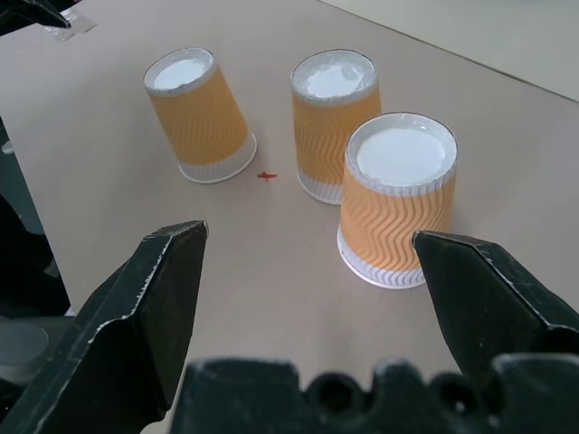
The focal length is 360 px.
width of the cup at pixel (213, 144), in centimetres?
=> around 5.9 centimeters
Guess how far the cup at pixel (213, 144) is from the lens. Report lengths in centimetres.
=> around 27.9 centimeters
